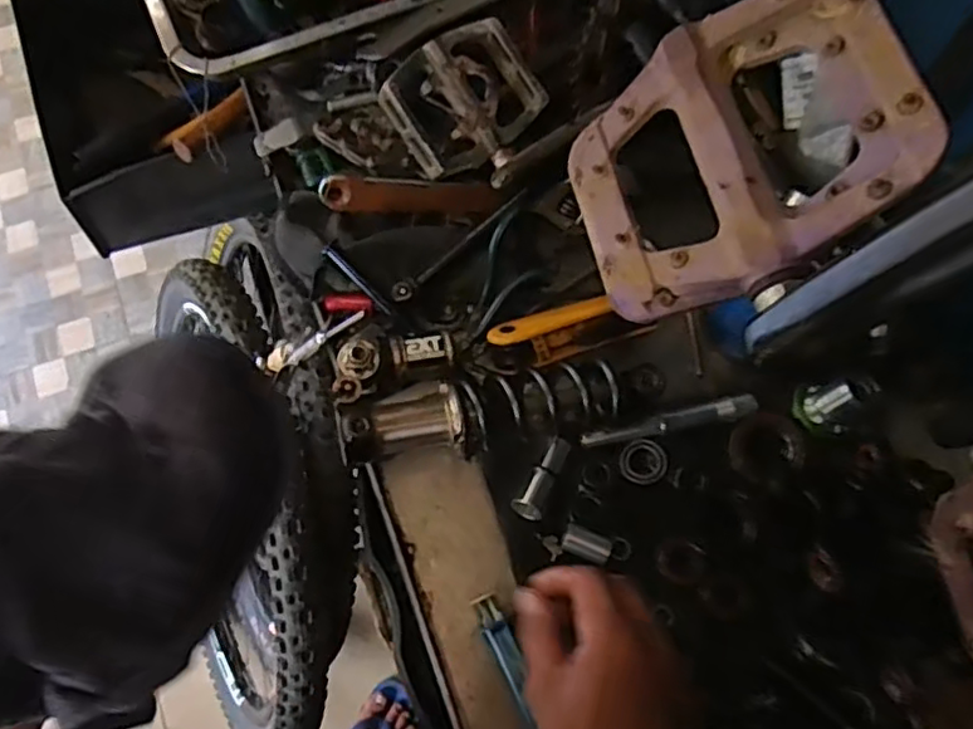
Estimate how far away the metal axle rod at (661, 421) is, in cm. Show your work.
Endpoints: (580, 440), (757, 403)
Actual size ≈ 13.3 cm
Size in the image = √((757 - 580)² + (440 - 403)²) = 181 px
Focal length ≈ 750 px
Distance from the camera = focal length × actual size / size in the image = 750 × 13.3 / 181 = 55.1 cm
